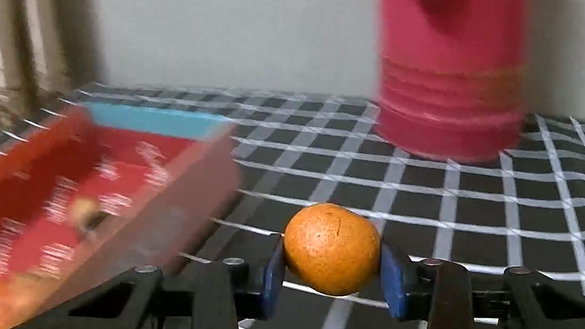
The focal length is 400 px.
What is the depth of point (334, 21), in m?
0.47
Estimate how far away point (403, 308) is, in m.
0.09
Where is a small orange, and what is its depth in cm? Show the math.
Location: (331, 245)
Endpoints: (311, 287), (351, 211)
Span in the image = √((351 − 311)² + (287 − 211)²) = 86 px
Actual span ≈ 2.6 cm
Depth = focal length × actual span ÷ span in the image = 400 × 2.6 ÷ 86 = 12.1 cm
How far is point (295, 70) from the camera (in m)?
0.51
